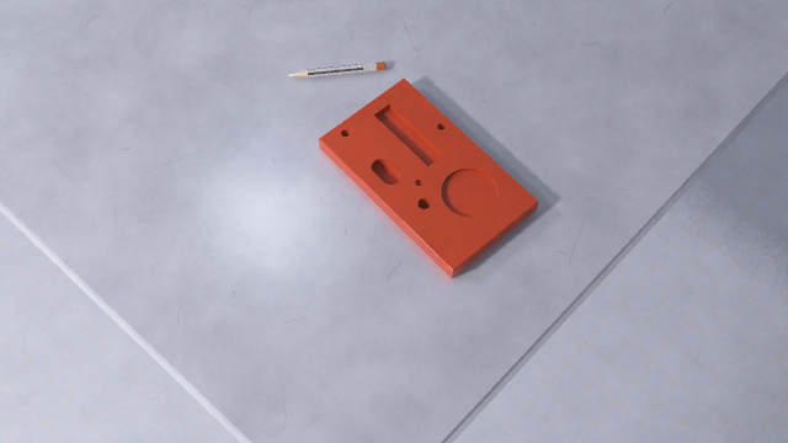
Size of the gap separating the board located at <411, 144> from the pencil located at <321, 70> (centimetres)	2.5 cm
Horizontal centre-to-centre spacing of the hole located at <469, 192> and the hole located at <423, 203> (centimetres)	4.1 cm
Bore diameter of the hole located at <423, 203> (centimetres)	1.1 cm
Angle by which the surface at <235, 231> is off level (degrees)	0 deg
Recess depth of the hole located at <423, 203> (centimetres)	1.0 cm
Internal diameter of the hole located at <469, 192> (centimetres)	4.9 cm
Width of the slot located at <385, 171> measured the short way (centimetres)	1.6 cm
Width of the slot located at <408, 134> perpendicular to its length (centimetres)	1.9 cm
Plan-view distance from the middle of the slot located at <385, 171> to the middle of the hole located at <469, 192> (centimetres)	7.5 cm
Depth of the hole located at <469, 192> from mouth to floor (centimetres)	0.4 cm
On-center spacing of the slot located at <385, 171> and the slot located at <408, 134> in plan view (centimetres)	4.4 cm
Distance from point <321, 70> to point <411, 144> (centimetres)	11.6 cm
